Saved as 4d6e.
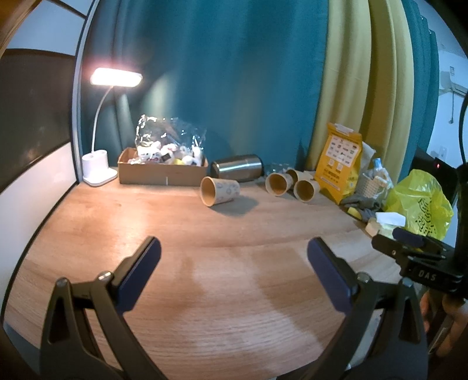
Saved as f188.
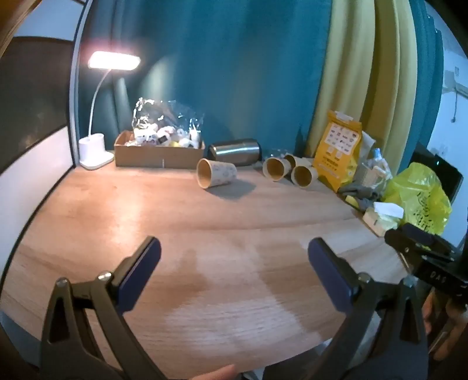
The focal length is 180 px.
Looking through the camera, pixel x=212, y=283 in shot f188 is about 9.0 inches away.
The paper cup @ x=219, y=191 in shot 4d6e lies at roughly 16.3 inches from the camera.
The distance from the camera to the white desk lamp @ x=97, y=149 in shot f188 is 16.0 inches.
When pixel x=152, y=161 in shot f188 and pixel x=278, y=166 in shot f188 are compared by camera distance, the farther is pixel x=278, y=166 in shot f188.
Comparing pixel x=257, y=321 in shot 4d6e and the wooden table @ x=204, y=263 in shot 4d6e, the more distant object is the wooden table @ x=204, y=263 in shot 4d6e.
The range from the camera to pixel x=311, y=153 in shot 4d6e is 28.0 inches.
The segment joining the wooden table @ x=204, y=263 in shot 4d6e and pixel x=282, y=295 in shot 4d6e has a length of 5.5 inches.
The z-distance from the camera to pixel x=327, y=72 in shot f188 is 20.4 inches.
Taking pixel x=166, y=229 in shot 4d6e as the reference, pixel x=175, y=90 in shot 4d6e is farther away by 4.8 inches.
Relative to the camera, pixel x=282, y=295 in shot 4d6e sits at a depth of 9.6 inches.
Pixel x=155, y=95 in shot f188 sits 17.7 inches from the camera.
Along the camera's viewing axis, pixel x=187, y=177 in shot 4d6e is 19.5 inches out.
